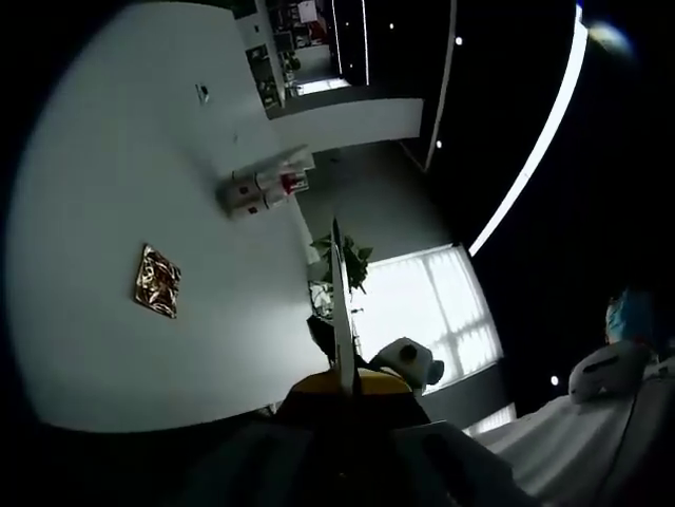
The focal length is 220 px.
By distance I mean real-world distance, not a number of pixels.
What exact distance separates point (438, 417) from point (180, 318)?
2846 millimetres

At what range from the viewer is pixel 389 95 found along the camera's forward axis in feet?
7.302

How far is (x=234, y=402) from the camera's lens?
0.242 meters

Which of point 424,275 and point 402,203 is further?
point 402,203

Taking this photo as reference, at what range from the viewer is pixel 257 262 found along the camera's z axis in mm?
497

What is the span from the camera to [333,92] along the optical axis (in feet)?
7.601

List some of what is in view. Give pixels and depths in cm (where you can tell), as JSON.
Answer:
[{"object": "plant", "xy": [353, 259], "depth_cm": 128.8}, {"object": "white table", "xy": [95, 210]}, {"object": "crumpled gold foil", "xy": [157, 281], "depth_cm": 16.8}]

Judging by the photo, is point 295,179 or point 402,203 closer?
point 295,179

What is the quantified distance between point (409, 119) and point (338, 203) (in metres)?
1.632

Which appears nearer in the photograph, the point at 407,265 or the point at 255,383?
the point at 255,383

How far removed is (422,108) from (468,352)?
3281 mm

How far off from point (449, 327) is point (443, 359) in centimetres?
40.6

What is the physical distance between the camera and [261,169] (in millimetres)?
349

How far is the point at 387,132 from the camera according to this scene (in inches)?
105.68

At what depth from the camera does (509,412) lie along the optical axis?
1965 mm

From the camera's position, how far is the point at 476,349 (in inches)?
93.62

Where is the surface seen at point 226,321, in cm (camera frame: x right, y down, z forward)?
(-18.7, 8.3, 29.8)

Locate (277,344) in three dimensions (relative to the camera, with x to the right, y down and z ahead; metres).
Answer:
(-0.169, 0.185, 0.492)
